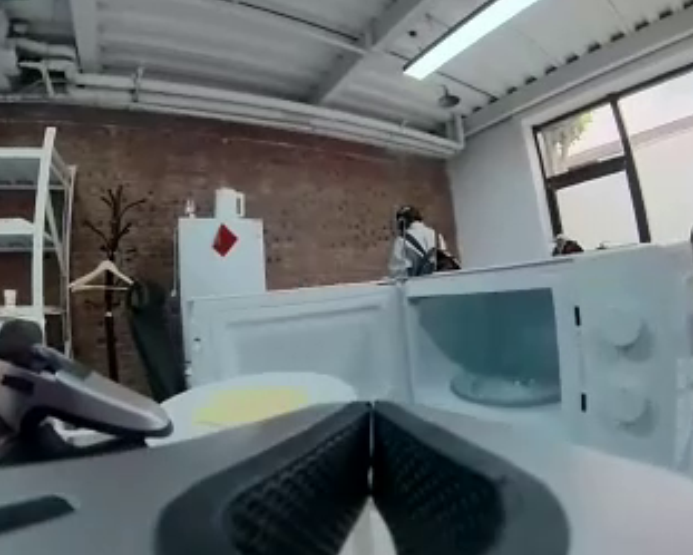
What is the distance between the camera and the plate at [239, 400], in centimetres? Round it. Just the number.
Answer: 21
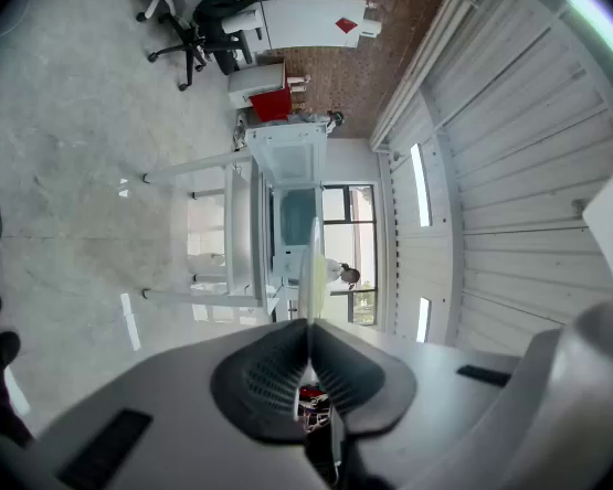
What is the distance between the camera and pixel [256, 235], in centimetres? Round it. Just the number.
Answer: 63
